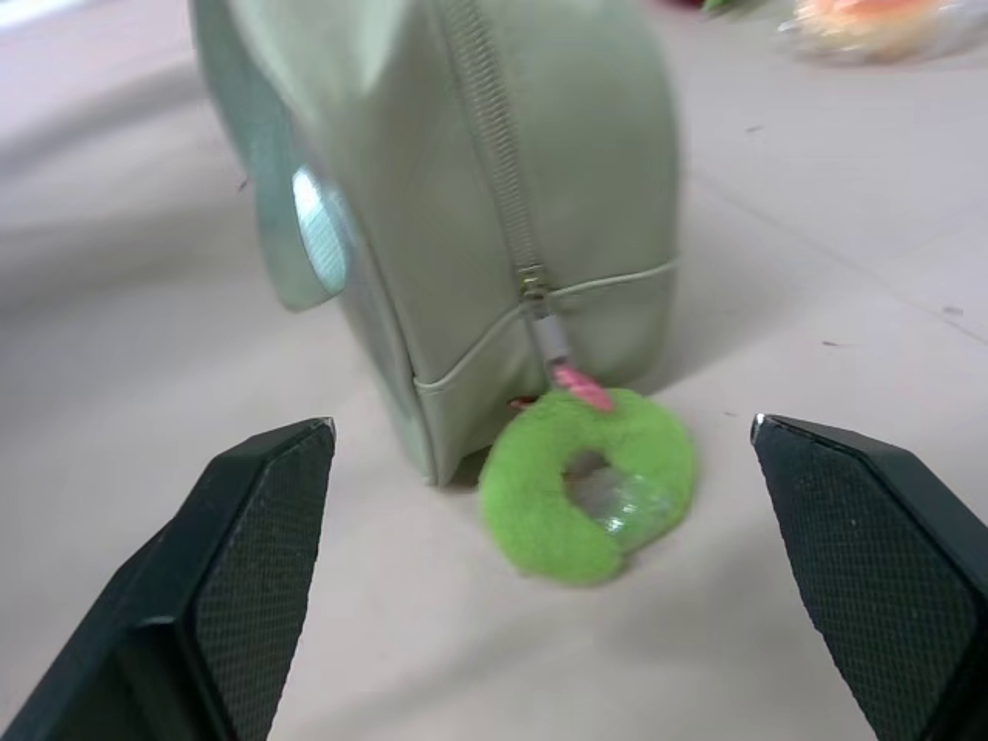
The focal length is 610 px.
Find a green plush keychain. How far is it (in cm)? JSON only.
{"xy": [547, 536], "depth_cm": 17.7}
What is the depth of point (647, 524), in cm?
18.7
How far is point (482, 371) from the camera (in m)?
0.19
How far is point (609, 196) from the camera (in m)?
0.17
